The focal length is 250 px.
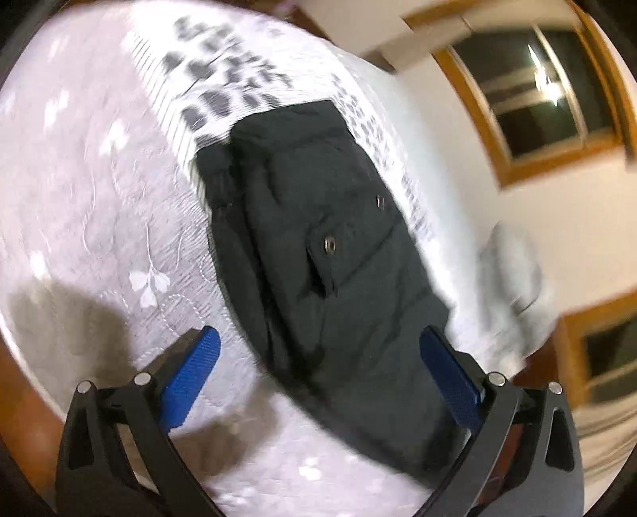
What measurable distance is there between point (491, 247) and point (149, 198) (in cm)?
176.6

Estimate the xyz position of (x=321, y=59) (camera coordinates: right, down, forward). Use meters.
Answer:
(0.003, -0.425, 0.371)

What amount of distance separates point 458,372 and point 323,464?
6.42 inches

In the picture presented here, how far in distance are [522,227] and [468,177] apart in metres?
0.753

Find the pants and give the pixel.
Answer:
(330, 254)

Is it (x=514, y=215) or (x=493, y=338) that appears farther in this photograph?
(x=514, y=215)

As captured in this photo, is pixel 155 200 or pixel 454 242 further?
pixel 454 242

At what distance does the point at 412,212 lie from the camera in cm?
47.5

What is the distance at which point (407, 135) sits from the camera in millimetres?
705

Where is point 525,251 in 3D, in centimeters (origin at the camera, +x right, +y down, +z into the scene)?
(129.1, -8.8, 113.4)

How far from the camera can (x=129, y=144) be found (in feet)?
0.351

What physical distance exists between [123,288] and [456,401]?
16.7cm

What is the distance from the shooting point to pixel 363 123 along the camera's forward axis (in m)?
0.406

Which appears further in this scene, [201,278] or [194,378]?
[201,278]

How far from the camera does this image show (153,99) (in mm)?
118

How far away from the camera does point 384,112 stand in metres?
0.576

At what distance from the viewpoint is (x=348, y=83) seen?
430mm

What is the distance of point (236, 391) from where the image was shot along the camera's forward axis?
0.444ft
